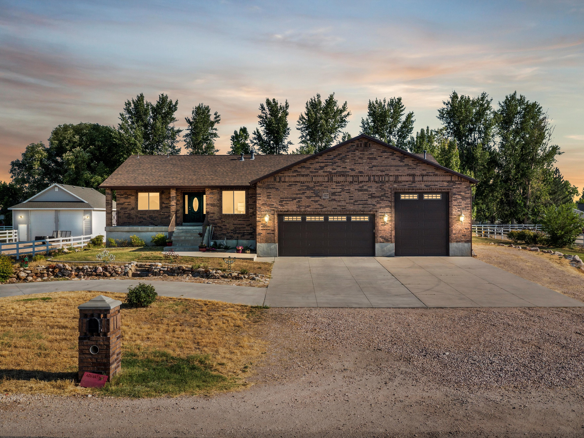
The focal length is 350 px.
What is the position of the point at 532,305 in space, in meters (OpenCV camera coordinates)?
(8.12, 2.93, 11.99)

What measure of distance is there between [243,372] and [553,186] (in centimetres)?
7694

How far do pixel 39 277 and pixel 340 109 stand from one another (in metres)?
45.8

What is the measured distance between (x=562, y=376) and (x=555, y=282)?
1094cm

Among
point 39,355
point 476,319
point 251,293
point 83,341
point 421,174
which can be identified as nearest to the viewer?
point 83,341

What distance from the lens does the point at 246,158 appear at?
3082 cm

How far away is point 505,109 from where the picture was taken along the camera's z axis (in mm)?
51461

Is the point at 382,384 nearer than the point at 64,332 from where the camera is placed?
Yes

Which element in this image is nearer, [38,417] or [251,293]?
[38,417]

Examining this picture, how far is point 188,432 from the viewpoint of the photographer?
4896mm

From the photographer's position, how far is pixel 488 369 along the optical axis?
281 inches

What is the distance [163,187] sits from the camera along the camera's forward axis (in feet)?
85.0

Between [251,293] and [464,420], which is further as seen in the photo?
[251,293]

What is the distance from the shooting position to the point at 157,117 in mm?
52119

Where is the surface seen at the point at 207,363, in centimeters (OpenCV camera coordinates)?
(-174, 297, 723)

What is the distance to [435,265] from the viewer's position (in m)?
19.6

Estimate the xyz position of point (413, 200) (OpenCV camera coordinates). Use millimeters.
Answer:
(7843, -1218, 22921)

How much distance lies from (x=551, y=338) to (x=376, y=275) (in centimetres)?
843

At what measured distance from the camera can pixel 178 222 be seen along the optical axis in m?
26.5

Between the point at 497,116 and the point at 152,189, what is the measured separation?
4840 centimetres

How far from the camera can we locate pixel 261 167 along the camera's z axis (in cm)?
2890

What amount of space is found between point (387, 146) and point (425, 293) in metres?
11.7

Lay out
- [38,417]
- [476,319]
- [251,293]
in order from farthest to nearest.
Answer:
1. [251,293]
2. [476,319]
3. [38,417]
